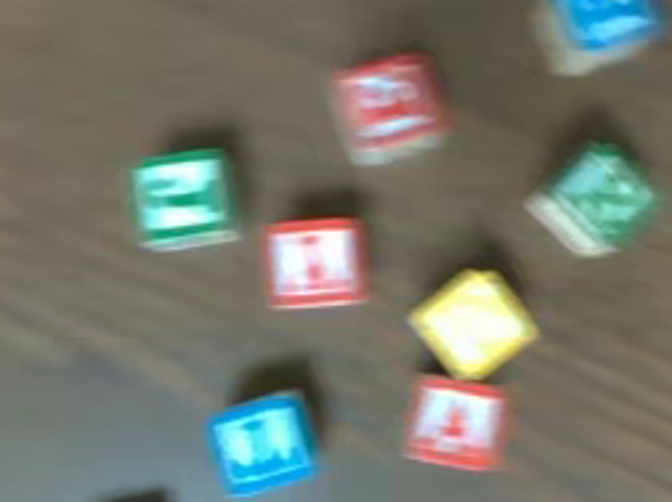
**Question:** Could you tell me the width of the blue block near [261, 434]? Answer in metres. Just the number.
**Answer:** 0.036

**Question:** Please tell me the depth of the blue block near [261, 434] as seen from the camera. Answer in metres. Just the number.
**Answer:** 0.308

